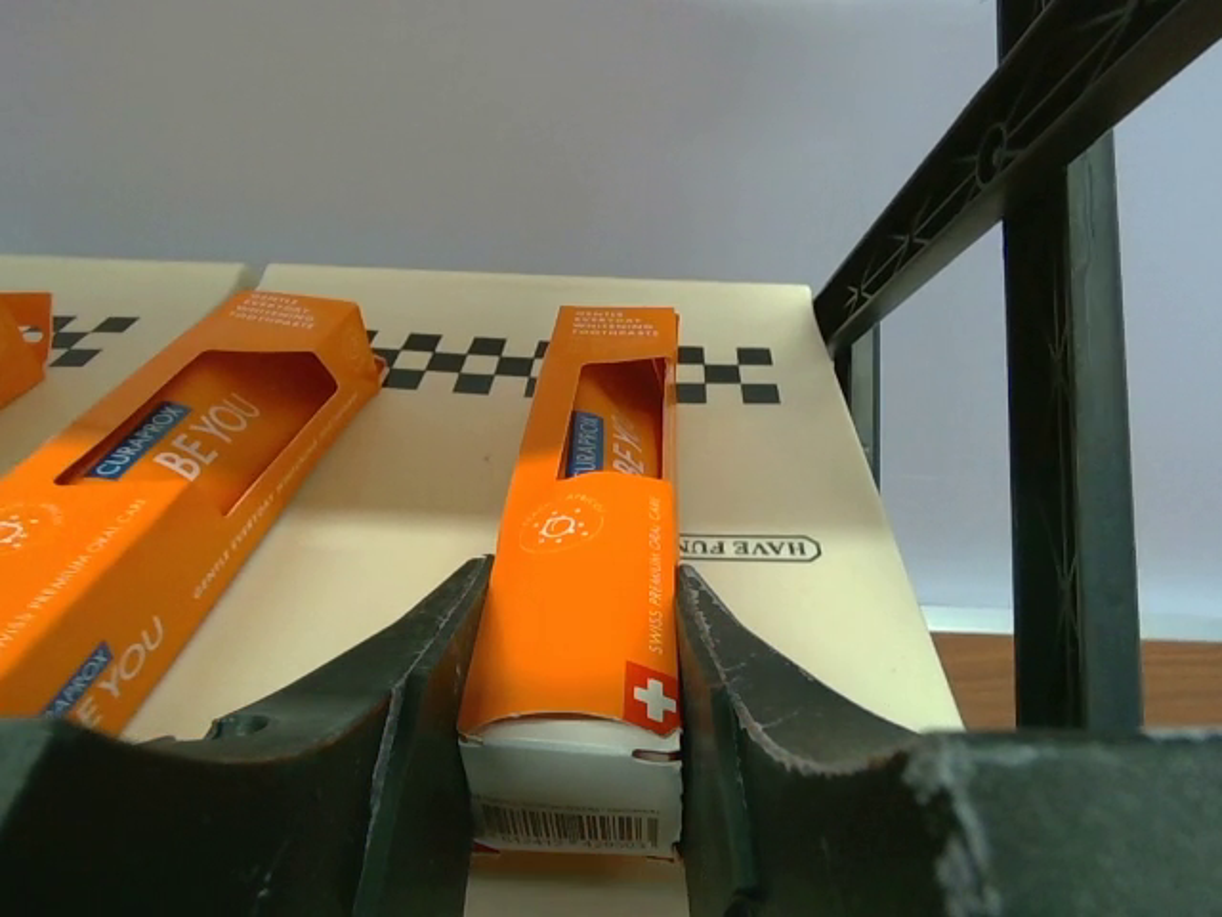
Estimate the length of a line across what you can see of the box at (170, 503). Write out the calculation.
Actual span ≈ 4.7 cm
Edges: (69, 427), (243, 558)
Span in pixels = √((243 − 69)² + (558 − 427)²) = 218 px
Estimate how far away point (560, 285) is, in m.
0.308
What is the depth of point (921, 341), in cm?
38.5
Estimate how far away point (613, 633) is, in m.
0.117
